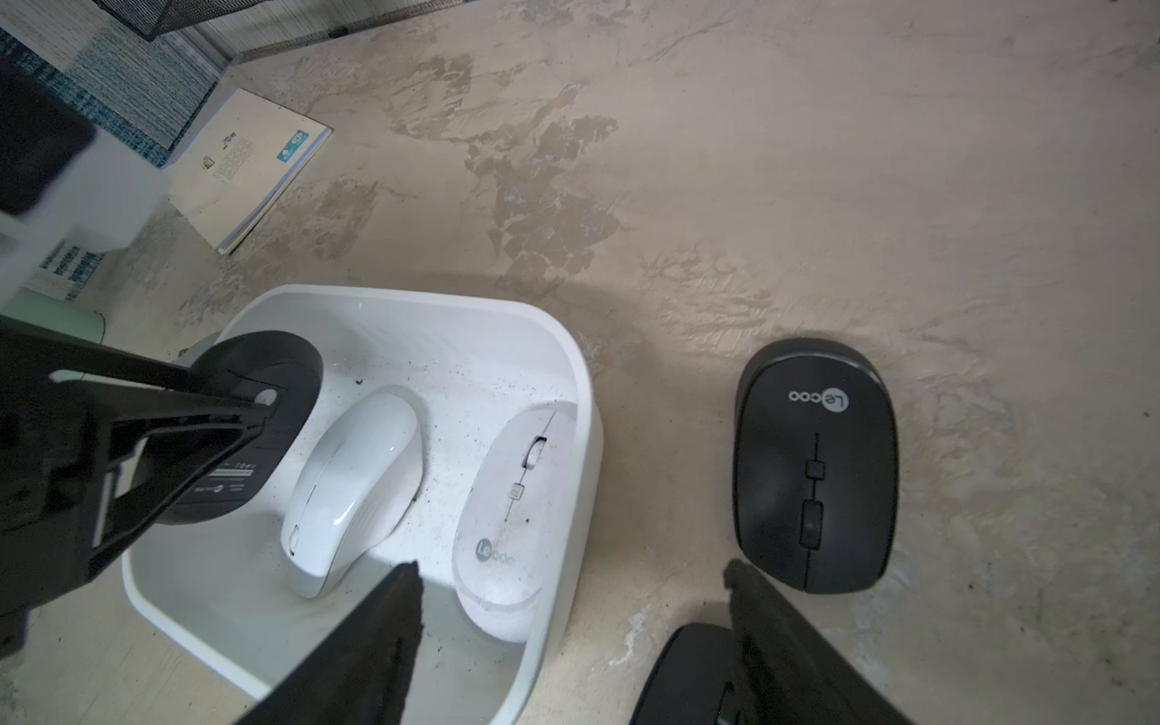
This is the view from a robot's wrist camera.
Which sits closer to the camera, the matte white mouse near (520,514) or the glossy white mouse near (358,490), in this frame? The matte white mouse is the nearer one.
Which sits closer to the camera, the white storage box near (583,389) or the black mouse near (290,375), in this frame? The white storage box is the nearer one.
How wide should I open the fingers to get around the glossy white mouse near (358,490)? 6.2 cm or so.
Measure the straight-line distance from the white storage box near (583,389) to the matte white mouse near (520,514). Approximately 6.7 cm.
